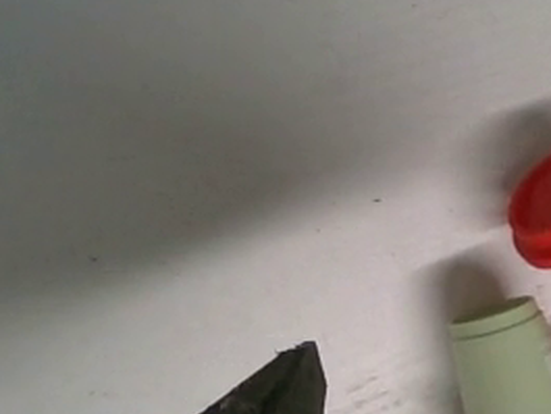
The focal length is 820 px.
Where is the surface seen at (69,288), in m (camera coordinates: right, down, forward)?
(-0.050, 0.020, 0.211)

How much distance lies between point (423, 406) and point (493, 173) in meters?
0.07

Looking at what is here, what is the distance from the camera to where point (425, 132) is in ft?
0.70

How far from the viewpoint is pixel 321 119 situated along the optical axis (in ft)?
0.69

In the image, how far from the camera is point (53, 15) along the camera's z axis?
0.20 metres

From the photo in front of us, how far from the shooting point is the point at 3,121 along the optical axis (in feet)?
0.68

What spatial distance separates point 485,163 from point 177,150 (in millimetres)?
80

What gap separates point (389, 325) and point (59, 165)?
92 millimetres

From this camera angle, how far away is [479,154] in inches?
8.42

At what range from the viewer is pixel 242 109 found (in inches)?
8.23

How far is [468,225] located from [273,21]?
0.07 metres

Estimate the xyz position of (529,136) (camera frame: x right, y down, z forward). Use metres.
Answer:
(0.069, -0.019, 0.214)

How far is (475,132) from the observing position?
8.40 inches

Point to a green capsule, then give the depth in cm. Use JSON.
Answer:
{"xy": [514, 396], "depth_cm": 19.4}

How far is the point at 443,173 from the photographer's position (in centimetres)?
21.4
